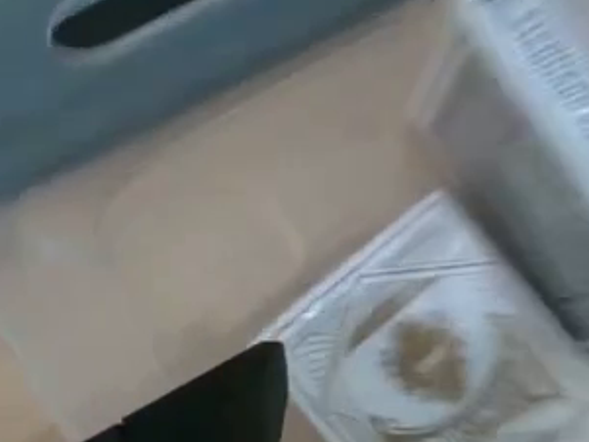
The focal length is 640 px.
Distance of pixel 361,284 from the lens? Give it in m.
0.156
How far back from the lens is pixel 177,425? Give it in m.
0.076
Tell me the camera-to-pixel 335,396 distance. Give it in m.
0.153
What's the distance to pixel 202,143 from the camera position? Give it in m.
0.197
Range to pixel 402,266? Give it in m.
0.154
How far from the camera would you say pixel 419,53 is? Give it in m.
0.196
